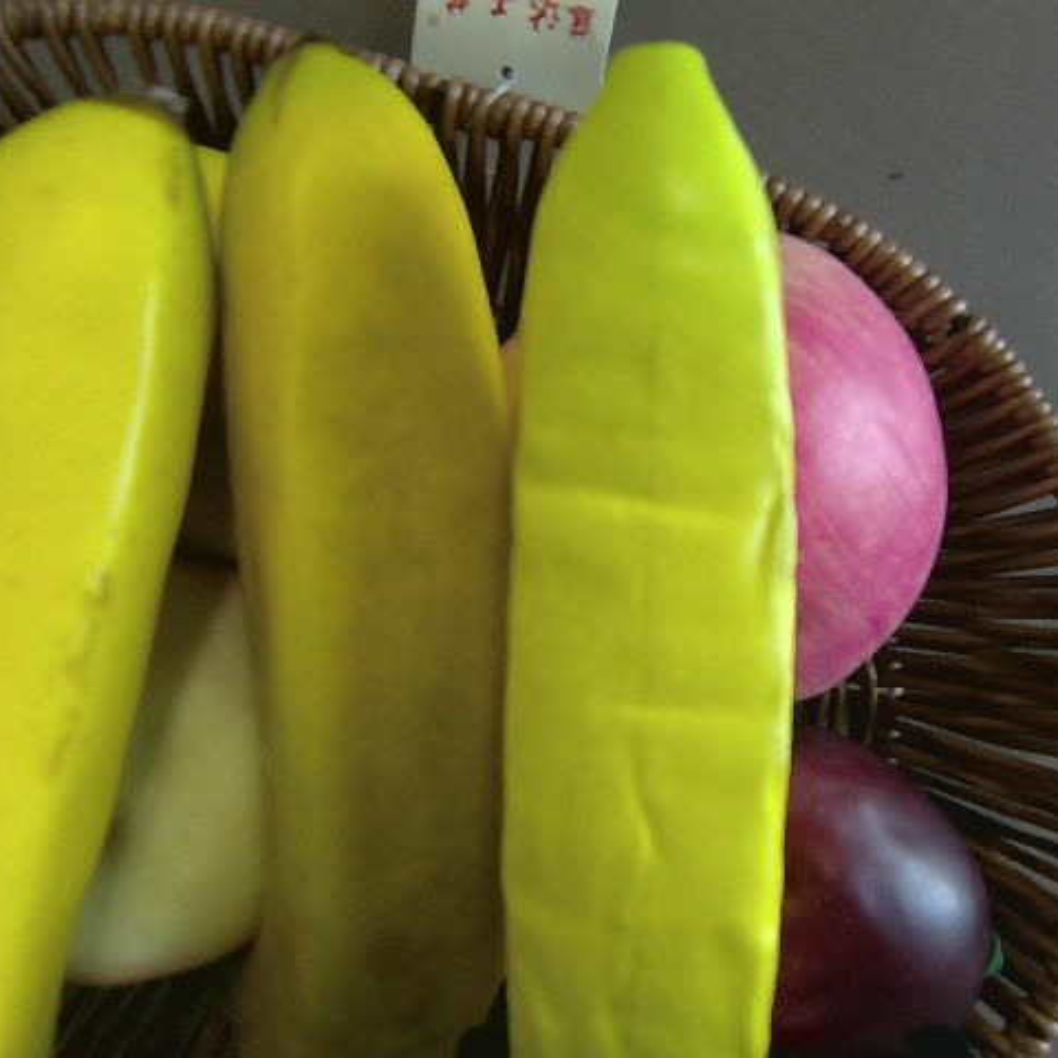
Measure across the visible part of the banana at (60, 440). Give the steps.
True size ≈ 11.7 cm
Edge pixels: (60, 106), (60, 984)
Size in the image = 984 − 106 = 878 px
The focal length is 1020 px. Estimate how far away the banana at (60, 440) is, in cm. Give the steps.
Distance from the camera = focal length × true size / size in the image = 1020 × 11.7 / 878 = 13.6 cm
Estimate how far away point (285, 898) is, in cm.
14.5
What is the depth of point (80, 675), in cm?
12.4
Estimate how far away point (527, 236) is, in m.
0.204
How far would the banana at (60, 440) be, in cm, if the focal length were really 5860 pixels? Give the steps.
Distance from the camera = focal length × true size / size in the image = 5860 × 11.7 / 878 = 78.1 cm
